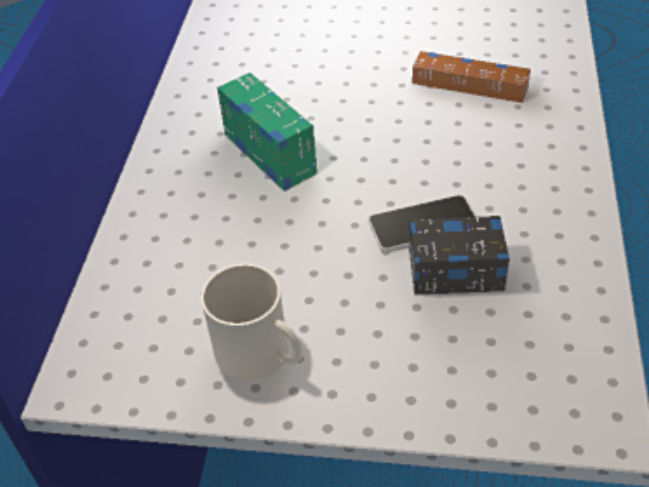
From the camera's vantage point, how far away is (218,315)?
1.063 m

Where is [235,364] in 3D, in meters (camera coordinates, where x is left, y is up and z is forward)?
(0.104, -0.141, 1.025)

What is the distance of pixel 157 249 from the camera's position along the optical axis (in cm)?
120.0

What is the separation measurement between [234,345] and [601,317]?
45.2 cm

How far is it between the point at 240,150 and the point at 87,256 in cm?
28.7

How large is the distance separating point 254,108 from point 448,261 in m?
0.374

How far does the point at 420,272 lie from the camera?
1.090 metres

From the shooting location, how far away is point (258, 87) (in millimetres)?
1283

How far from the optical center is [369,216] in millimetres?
1212

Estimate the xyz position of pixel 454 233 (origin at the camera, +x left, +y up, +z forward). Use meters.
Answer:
(-0.164, 0.012, 1.106)

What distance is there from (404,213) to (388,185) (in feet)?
0.225

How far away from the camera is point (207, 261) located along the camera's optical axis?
1.180m

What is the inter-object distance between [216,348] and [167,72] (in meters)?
0.632

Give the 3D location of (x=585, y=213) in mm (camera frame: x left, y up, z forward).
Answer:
(-357, 42, 1206)

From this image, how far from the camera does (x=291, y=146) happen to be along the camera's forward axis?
121.7 centimetres

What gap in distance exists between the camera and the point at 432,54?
55.65 inches

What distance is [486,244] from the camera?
109.1 cm
